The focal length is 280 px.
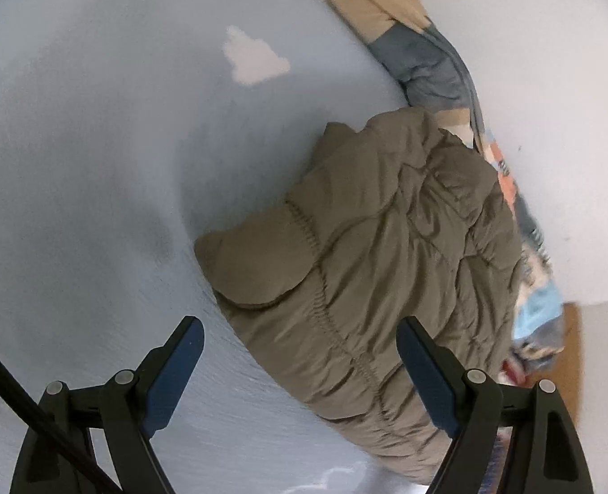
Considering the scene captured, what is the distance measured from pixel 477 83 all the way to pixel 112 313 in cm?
101.8

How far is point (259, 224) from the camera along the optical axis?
123 millimetres

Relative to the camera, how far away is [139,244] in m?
0.13

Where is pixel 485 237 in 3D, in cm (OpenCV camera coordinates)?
(18.7, -0.9, 24.1)

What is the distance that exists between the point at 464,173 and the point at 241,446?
1.008 feet

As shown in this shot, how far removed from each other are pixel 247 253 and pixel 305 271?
0.087 feet

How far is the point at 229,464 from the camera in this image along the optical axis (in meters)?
0.14

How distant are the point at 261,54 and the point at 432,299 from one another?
25.8 cm

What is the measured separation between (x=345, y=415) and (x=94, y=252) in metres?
0.17

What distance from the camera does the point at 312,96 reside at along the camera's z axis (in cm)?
25.9

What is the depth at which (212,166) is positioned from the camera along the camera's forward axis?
17.2cm

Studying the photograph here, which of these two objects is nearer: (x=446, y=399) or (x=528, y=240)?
(x=446, y=399)

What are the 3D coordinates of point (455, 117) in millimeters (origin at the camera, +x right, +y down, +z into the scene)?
(268, -228, 397)

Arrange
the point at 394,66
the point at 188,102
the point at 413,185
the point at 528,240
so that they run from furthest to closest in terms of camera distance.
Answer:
the point at 528,240, the point at 394,66, the point at 413,185, the point at 188,102

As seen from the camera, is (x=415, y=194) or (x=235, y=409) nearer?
(x=235, y=409)

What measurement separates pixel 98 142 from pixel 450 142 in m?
0.31

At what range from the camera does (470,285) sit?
200 millimetres

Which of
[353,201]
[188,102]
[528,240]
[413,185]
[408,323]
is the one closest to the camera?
[408,323]

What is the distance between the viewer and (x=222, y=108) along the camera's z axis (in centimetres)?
18.2

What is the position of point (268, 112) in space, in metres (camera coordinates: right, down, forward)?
(-0.030, -0.114, 0.214)

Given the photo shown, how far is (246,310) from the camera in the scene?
0.13 metres

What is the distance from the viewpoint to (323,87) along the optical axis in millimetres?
275

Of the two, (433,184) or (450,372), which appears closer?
(450,372)
